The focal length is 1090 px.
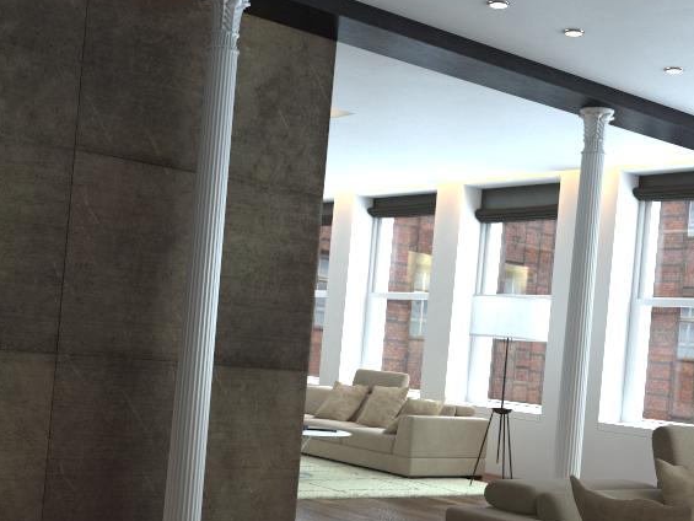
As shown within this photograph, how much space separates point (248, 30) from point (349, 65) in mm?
1370

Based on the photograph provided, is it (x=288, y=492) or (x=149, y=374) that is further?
(x=288, y=492)

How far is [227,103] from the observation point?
18.3 ft

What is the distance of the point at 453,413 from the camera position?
10.4 meters

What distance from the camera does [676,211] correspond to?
10.1m

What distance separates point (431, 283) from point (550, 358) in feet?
6.27

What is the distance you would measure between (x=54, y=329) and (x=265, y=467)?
148 centimetres

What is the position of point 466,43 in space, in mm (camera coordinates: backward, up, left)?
(-6430, 1249, -688)

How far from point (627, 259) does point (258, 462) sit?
535 centimetres

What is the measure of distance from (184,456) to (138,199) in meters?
1.33

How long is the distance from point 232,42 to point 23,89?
3.51ft

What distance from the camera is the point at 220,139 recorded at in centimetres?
554

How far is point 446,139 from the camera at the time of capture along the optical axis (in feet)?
30.9

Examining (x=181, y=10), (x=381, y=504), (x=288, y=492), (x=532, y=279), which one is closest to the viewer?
(x=181, y=10)

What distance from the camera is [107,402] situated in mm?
5446

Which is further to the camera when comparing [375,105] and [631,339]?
[631,339]

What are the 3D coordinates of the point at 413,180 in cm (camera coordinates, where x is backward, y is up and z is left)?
(-1172, 85, -71)

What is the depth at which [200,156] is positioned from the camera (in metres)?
5.54

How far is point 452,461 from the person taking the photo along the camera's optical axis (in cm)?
1007

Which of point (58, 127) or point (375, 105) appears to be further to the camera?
point (375, 105)

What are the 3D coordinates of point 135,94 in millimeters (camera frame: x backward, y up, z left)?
(-5575, 839, 1070)

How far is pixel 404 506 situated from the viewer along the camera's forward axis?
8.08 meters

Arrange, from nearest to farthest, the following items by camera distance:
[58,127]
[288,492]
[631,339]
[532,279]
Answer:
[58,127]
[288,492]
[631,339]
[532,279]
